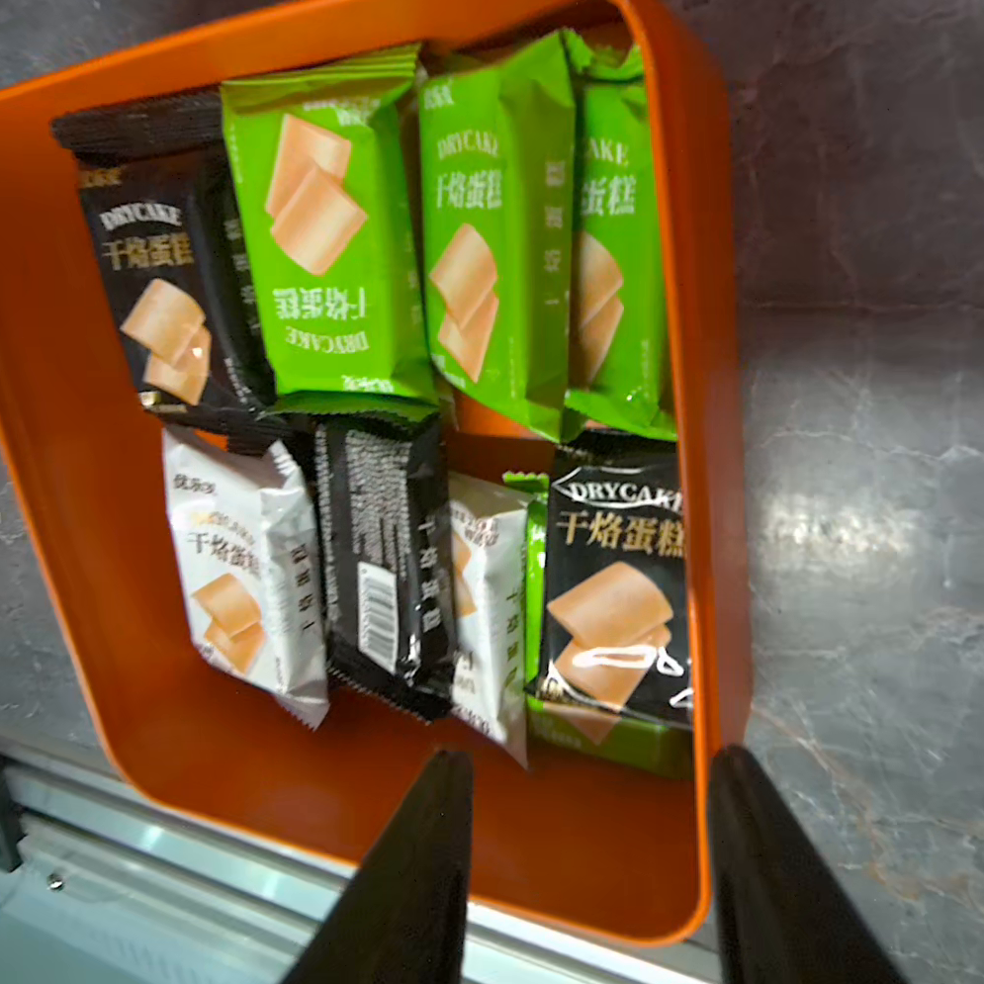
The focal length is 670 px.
Input: Someone wants to drag the green cookie packet at x=622, y=336 to the black packet at x=378, y=464. Do they drag it right or left in the picture?
Options: left | right
Output: left
Input: On the image's horizontal axis, does the white packet at x=239, y=505 fall left or right of the green cookie packet at x=622, y=336?
Options: left | right
Output: left
Input: Tell me whether the white packet at x=239, y=505 needs to go down or up in the image to reach the green cookie packet at x=622, y=336.
Options: down | up
Output: up
